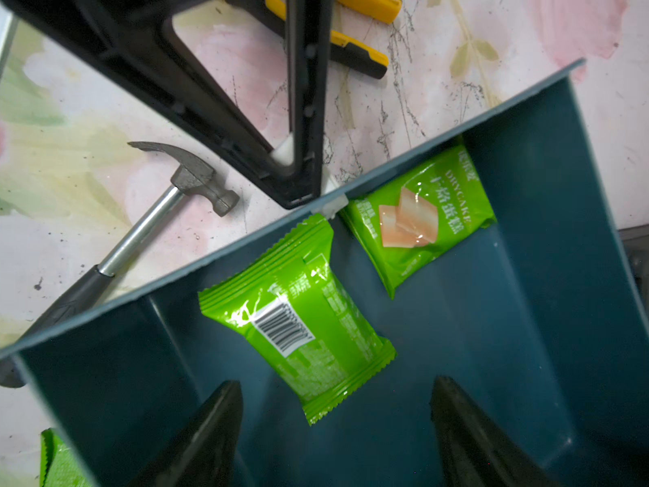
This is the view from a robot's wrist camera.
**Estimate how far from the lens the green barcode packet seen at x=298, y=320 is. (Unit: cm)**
10.4 cm.

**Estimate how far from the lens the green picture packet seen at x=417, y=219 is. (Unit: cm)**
12.8 cm.

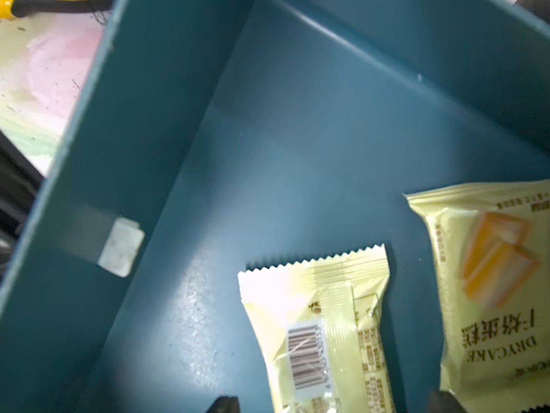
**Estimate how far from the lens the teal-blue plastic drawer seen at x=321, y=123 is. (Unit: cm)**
13.6 cm.

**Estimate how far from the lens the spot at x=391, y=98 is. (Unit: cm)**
13.2 cm.

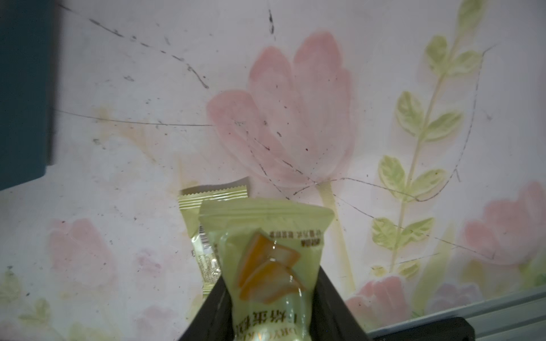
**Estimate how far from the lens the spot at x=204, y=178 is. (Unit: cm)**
15.0 cm.

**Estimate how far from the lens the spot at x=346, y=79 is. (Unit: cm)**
13.5 cm.

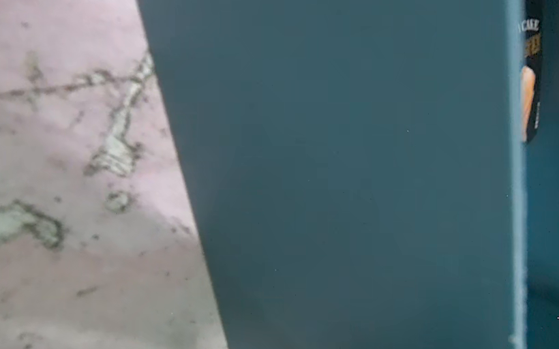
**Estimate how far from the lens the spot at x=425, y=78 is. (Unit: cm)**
5.4 cm.

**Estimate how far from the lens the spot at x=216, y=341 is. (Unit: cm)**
11.0 cm.

